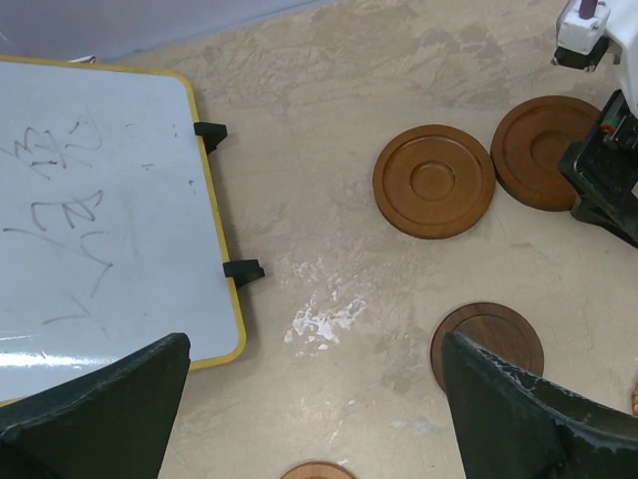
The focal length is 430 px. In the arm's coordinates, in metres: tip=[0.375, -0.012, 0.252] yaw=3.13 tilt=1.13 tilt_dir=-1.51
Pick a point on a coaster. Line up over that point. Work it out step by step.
Coaster: pixel (434, 172)
Spot straight below the gripper: (369, 376)
Error right in the picture ~ 0.066 m
Error up in the picture ~ 0.181 m
Picture right, in the arm's axes = (cos(yaw), sin(yaw)) = (cos(3.13), sin(3.13)) = (-1.000, 0.012)
Picture up, in the arm's axes = (-sin(yaw), cos(yaw)) = (-0.012, -1.000)
Move = error right * picture right + error up * picture up = 0.066 * (-1.000, 0.012) + 0.181 * (-0.012, -1.000) = (-0.068, -0.180) m
Goal = tip + move = (0.375, -0.012) + (-0.068, -0.180) = (0.307, -0.192) m
Length of the move = sqrt((-0.068)**2 + (-0.180)**2) = 0.192 m
Lined up before the move (within 0.02 m)? 0.192 >= 0.02, so no
